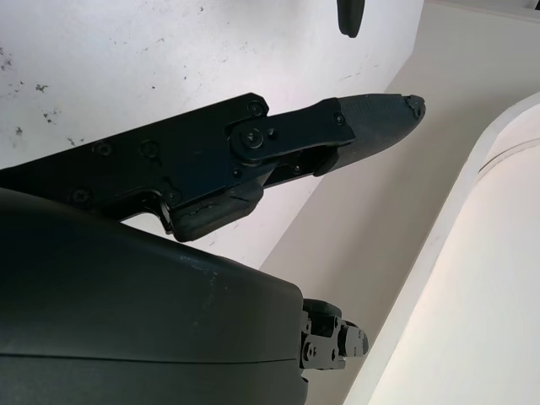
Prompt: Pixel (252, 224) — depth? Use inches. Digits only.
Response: 21.8

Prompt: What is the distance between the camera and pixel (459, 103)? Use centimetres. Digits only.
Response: 98.0

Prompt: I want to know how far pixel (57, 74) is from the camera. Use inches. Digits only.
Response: 8.1

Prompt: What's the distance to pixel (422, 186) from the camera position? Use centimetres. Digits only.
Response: 92.4

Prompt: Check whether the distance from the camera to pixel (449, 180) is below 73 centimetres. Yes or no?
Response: no

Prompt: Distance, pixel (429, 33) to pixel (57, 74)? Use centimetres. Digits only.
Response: 117.3

